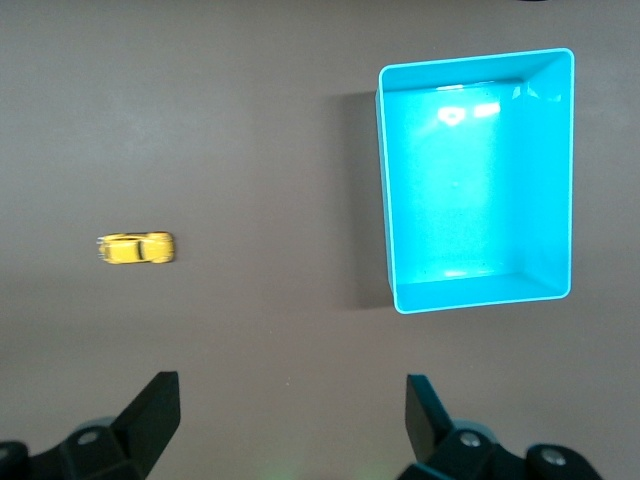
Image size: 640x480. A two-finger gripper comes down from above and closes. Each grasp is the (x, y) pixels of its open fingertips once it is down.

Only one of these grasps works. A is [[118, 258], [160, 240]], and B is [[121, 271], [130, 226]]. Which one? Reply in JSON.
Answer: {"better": "B", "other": "too_narrow"}

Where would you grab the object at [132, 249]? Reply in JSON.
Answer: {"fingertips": [[137, 229], [140, 268]]}

